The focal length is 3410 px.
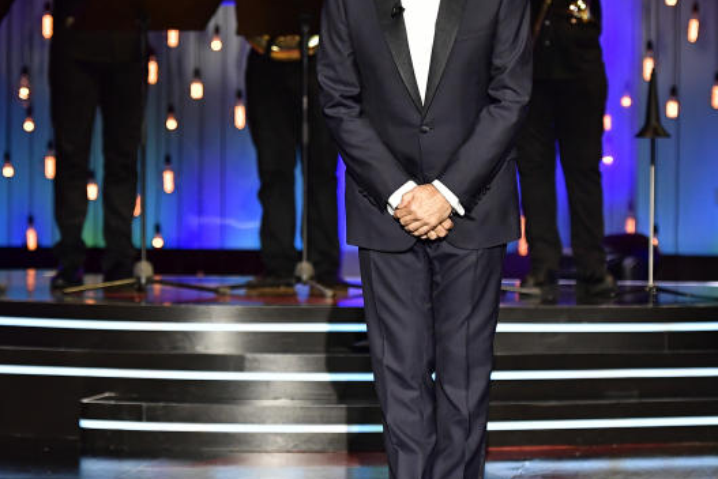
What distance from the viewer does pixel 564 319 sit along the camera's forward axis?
12.1 metres

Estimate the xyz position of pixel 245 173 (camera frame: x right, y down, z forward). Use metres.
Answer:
(-0.65, -0.38, 19.74)

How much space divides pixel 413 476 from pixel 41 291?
19.0ft

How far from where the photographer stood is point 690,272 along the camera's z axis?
19302 millimetres

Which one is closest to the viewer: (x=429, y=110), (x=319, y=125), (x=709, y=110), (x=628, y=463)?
(x=429, y=110)

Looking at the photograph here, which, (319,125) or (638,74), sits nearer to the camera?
(319,125)

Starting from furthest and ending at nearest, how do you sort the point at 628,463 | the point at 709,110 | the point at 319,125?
the point at 709,110 > the point at 319,125 > the point at 628,463

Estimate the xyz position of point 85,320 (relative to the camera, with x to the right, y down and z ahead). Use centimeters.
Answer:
(-97, 29, 1209)

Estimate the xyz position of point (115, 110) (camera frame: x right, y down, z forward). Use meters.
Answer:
(-0.95, -0.50, 13.27)

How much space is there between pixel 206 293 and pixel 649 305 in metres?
1.94

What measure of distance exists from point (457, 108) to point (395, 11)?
0.25 metres

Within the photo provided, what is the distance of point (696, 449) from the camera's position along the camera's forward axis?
37.2 feet

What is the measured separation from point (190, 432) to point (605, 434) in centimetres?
141

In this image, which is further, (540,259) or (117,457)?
(540,259)

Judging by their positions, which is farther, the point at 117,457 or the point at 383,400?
the point at 117,457

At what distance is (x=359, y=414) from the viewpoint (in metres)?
11.2

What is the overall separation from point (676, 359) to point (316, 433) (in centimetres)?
149

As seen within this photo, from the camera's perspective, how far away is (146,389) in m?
11.6

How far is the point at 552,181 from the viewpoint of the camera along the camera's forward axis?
43.4 feet

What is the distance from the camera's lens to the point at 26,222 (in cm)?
1993

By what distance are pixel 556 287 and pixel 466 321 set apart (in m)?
5.65

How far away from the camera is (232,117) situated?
1966 centimetres

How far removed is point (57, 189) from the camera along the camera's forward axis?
1329 centimetres
